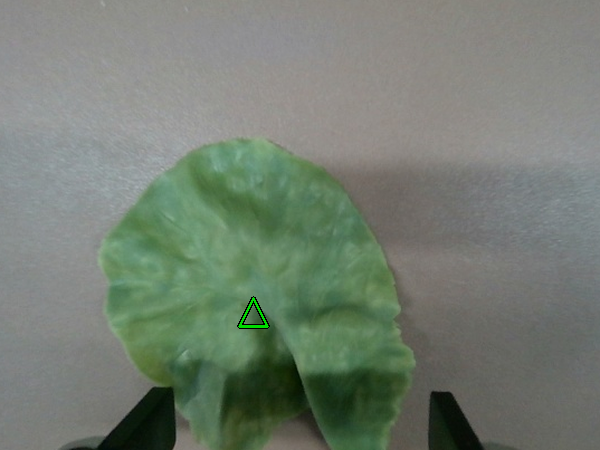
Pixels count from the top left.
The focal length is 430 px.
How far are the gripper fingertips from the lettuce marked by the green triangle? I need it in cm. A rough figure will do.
4

